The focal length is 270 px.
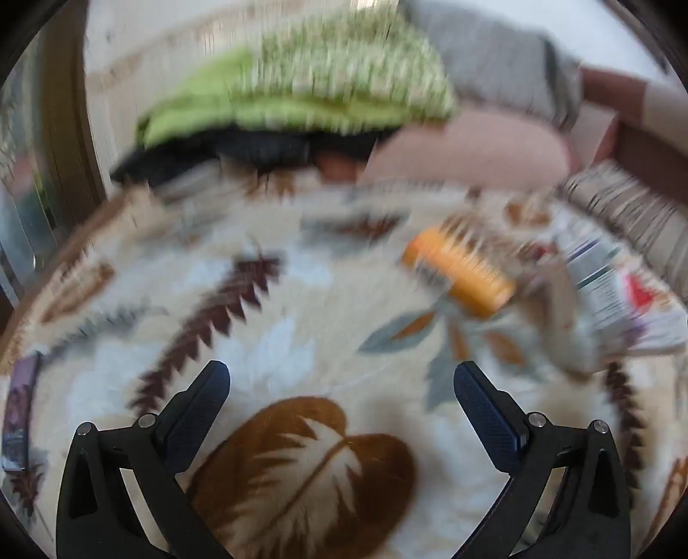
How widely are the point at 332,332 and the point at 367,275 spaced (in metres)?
0.078

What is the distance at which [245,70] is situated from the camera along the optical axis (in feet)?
1.532

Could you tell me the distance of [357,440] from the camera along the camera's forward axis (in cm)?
13.5

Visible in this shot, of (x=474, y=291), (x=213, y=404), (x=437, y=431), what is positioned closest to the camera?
(x=213, y=404)

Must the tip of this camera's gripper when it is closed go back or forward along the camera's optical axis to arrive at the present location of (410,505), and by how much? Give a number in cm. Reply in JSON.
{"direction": "back", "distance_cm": 2.9}

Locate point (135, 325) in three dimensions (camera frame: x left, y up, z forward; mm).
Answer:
(197, -37, 193)

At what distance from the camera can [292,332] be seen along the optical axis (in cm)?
20.1

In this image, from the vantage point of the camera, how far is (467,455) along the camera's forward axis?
0.122 meters

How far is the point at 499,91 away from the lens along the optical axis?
19.35 inches

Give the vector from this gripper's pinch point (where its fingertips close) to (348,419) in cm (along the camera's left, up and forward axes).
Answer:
(-0.4, -4.6, 1.6)

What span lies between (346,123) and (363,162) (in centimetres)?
9.4

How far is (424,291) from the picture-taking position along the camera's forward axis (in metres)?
0.238

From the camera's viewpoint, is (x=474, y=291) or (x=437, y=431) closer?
(x=437, y=431)

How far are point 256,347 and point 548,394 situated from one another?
23.0cm

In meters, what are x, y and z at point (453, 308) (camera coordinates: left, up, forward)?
(-0.098, -0.020, 0.221)

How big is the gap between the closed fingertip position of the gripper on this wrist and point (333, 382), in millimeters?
47

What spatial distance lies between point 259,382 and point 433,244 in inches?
7.63

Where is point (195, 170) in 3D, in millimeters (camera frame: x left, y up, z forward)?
(283, 222, 416)

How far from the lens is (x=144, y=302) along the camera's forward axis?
0.217 metres

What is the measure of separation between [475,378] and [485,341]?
12.2 cm

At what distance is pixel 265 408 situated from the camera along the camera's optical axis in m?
0.148

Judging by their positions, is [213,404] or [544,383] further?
[544,383]

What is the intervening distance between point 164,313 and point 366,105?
50.6cm

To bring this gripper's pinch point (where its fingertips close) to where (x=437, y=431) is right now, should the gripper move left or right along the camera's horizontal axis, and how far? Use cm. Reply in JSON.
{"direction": "right", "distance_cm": 5.8}

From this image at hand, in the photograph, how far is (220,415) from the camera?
140mm

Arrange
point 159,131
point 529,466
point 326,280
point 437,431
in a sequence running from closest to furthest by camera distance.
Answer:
point 529,466
point 437,431
point 326,280
point 159,131

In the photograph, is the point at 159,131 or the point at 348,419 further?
the point at 159,131
